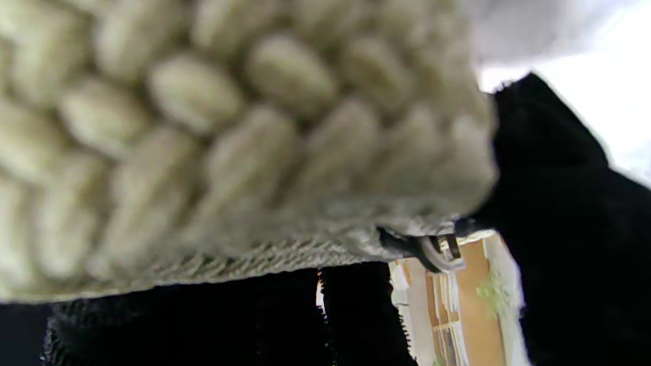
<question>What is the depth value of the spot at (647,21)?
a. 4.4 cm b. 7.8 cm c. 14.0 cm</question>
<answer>c</answer>
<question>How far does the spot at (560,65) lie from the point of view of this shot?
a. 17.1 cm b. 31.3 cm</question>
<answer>a</answer>
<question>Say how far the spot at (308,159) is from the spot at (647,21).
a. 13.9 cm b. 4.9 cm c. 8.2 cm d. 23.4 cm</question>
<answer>a</answer>
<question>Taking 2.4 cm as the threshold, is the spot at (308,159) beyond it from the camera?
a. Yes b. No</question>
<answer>a</answer>
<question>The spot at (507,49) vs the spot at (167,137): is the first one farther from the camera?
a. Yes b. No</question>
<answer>a</answer>
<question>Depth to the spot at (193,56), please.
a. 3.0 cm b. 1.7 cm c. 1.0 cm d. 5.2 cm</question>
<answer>d</answer>
